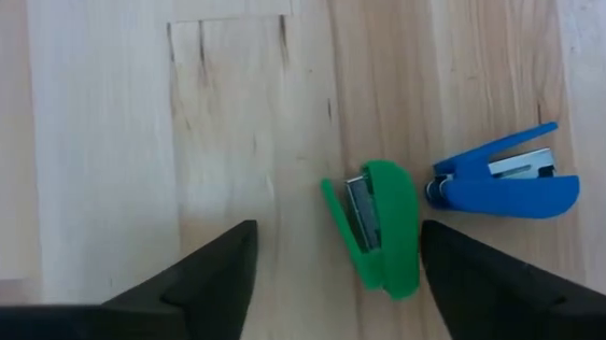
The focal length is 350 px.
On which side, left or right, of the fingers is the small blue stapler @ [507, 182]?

right

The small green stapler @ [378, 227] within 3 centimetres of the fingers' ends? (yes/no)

yes

